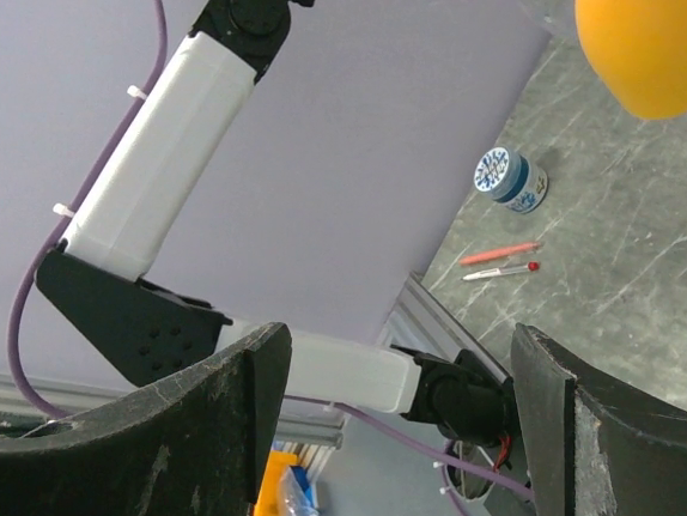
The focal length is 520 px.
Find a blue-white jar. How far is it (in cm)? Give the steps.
Pixel: (510, 180)
Opposite edges: (481, 160), (543, 200)
Apparent span = √((543 − 481)² + (200 − 160)²) = 74 px
True span ≈ 9.1 cm
Depth = focal length × true span ÷ apparent span = 520 × 9.1 ÷ 74 = 63.9 cm
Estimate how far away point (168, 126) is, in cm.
35.6
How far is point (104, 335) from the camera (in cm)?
33.7
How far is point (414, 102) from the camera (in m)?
0.708
